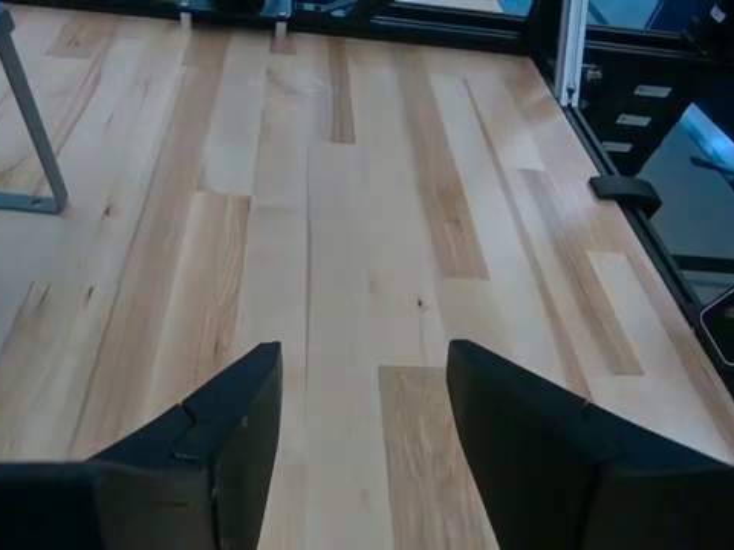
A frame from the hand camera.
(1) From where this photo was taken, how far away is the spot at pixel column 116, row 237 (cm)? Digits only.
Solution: 33.1
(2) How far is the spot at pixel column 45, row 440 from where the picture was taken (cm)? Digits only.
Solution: 23.9
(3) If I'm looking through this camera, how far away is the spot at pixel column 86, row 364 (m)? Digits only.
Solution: 0.269
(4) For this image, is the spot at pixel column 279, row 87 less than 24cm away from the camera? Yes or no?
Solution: no
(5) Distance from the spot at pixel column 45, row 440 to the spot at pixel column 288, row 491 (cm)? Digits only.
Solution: 12.8
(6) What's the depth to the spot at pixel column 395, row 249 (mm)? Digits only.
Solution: 371
